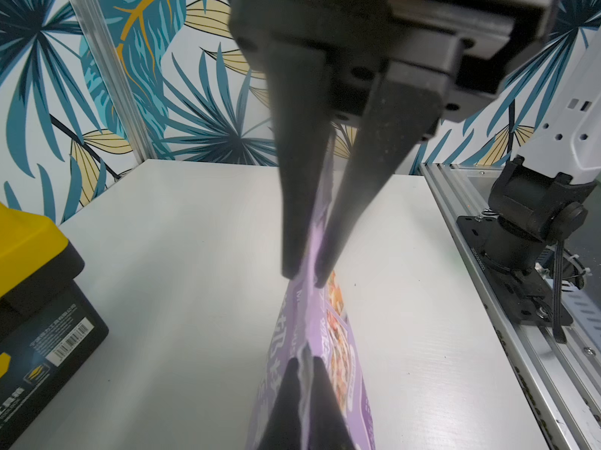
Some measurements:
Which is nearest the camera out of pixel (411, 234) and pixel (542, 25)? -> Of pixel (411, 234) and pixel (542, 25), the shallower in depth is pixel (542, 25).
How distant is pixel (411, 234) from pixel (491, 399)? -> From pixel (491, 399) to pixel (411, 234) it is 9.5 inches.
Give the depth of pixel (544, 192) relative to the camera. -> The distance between the lens and pixel (544, 192) is 10.9 inches.
Quick one: depth of pixel (431, 346)? -> The depth of pixel (431, 346) is 11.6 inches.
